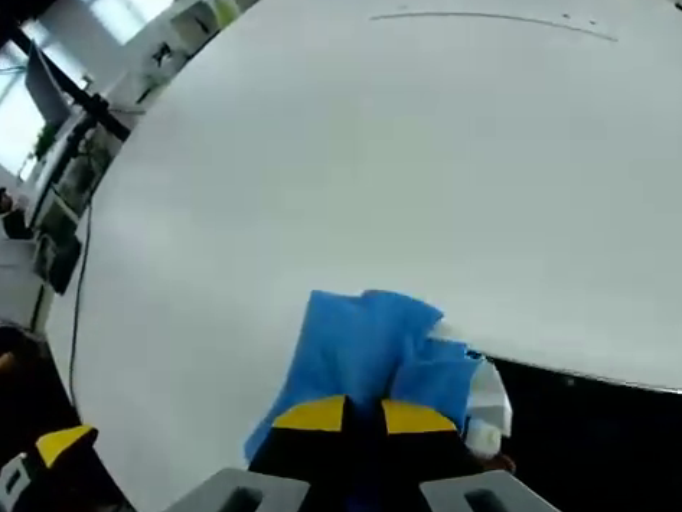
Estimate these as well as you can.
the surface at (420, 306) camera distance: 4.6 inches
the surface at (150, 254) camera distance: 9.9 inches
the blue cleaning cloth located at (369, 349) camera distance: 4.3 inches
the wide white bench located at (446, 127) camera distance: 7.2 inches
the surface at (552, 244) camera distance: 5.1 inches
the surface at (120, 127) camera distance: 24.4 inches
